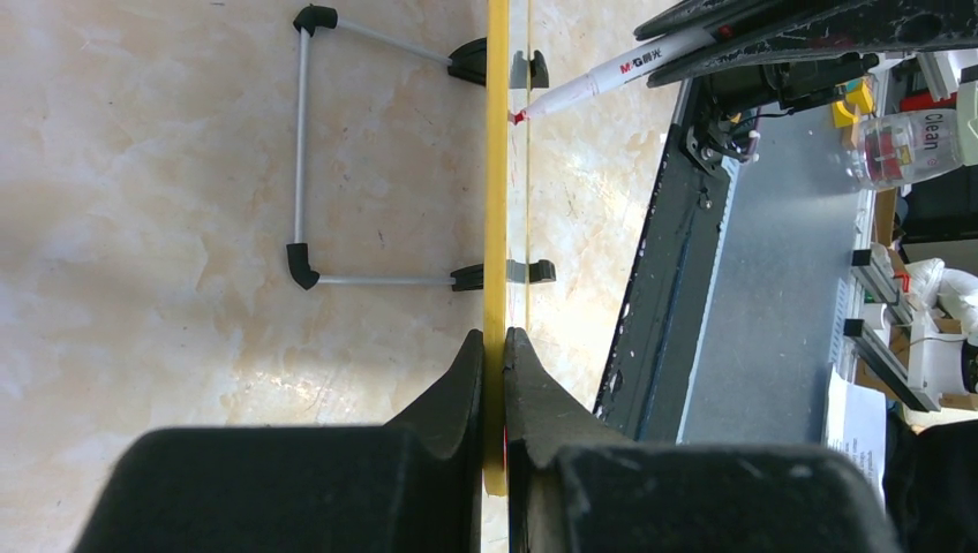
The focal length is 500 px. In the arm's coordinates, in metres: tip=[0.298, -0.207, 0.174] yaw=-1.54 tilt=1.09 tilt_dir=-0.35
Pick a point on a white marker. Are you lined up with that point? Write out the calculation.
White marker: at (660, 51)
Where the gripper would land, going straight down: (327, 333)
Offset right in the picture ≈ 0.057 m
Offset up in the picture ≈ 0.102 m
Picture right, in the arm's axes = (cos(yaw), sin(yaw)) = (cos(-1.54), sin(-1.54)) = (0.031, -1.000)
Picture up, in the arm's axes = (-sin(yaw), cos(yaw)) = (1.000, 0.031)
Move = offset right × picture right + offset up × picture up = 0.057 × (0.031, -1.000) + 0.102 × (1.000, 0.031) = (0.104, -0.054) m
New position = tip + move = (0.298, -0.207) + (0.104, -0.054) = (0.402, -0.261) m
Distance to move = √(0.104² + (-0.054)²) = 0.117 m
Lined up (within 0.02 m)? 0.117 ≥ 0.02, so no
